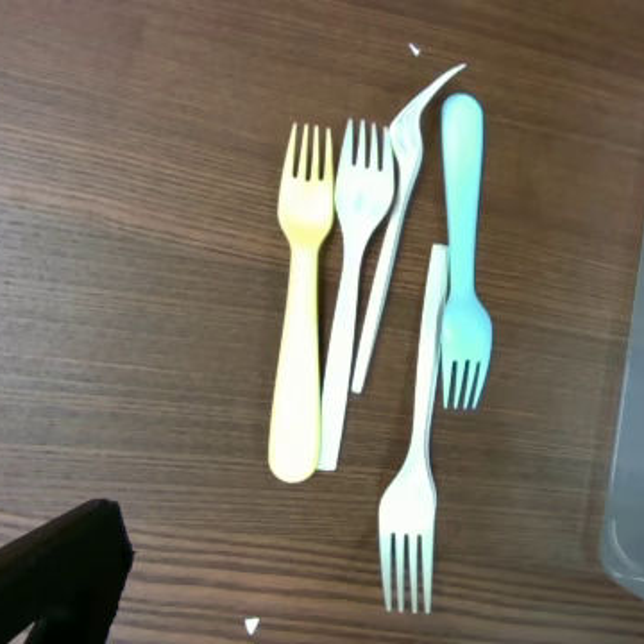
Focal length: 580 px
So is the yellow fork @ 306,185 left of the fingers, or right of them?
left
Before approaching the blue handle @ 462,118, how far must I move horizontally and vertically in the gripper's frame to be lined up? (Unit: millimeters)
29 right and 36 up
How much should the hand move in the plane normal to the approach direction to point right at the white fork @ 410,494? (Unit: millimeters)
3 right and 113 down
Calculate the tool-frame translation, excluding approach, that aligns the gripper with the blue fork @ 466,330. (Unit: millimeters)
29 right and 51 down
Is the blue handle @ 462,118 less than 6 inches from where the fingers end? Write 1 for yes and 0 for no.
0
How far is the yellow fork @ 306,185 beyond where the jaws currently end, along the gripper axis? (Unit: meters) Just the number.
0.20
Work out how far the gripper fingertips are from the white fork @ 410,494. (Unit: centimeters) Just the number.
17
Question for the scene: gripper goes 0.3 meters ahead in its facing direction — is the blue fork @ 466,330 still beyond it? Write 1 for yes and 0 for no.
0
